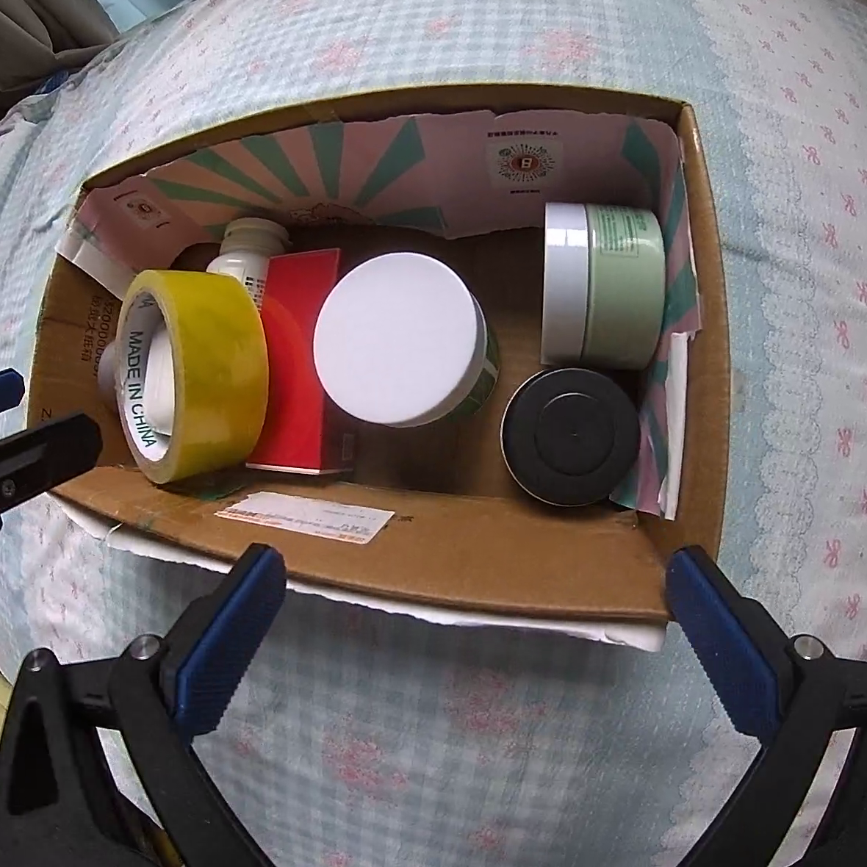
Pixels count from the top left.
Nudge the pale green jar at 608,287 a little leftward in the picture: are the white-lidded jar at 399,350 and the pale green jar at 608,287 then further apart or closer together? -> Closer together.
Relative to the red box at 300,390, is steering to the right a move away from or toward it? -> Away from.
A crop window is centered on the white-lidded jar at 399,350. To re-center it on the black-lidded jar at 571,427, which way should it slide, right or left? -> Right.
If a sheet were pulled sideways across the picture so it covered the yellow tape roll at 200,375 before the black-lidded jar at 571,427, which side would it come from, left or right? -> Left.
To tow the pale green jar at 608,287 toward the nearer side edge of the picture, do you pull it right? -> Yes.
